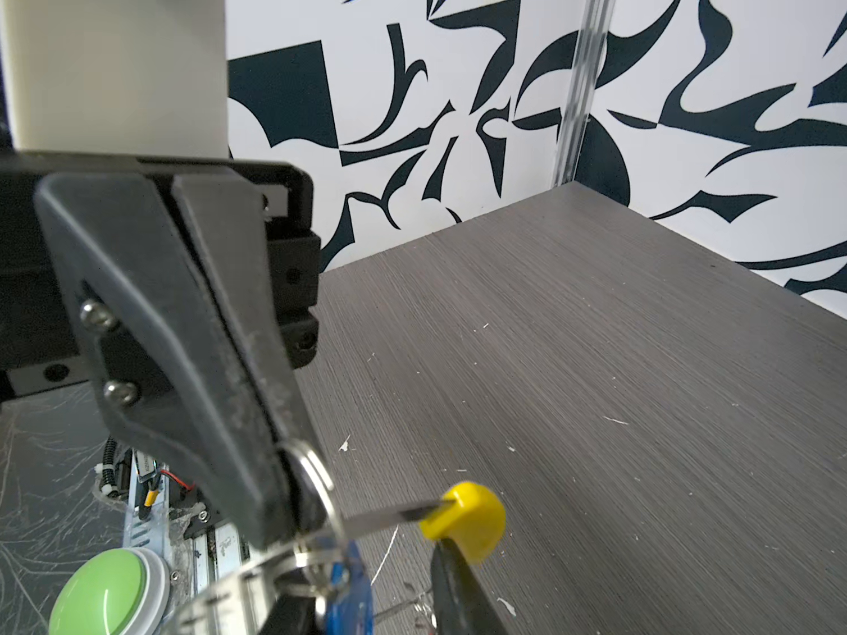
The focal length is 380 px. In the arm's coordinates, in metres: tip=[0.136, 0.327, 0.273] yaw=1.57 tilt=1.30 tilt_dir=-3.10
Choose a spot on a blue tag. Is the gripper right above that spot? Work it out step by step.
Blue tag: at (349, 623)
Spot straight below the gripper: (377, 556)
Gap right in the picture ~ -0.002 m
Gap up in the picture ~ -0.018 m
Picture right, in the arm's axes = (cos(yaw), sin(yaw)) = (cos(1.57), sin(1.57)) = (0.001, 1.000)
Picture up, in the arm's axes = (-sin(yaw), cos(yaw)) = (-1.000, 0.001)
Move = gap right * picture right + gap up * picture up = -0.002 * (0.001, 1.000) + (-0.018) * (-1.000, 0.001) = (0.018, -0.002) m
Goal = tip + move = (0.136, 0.327) + (0.018, -0.002) = (0.154, 0.325) m
Length of the move = sqrt(0.018**2 + (-0.002)**2) = 0.018 m
Lined up (within 0.02 m)? 0.018 < 0.02, so yes
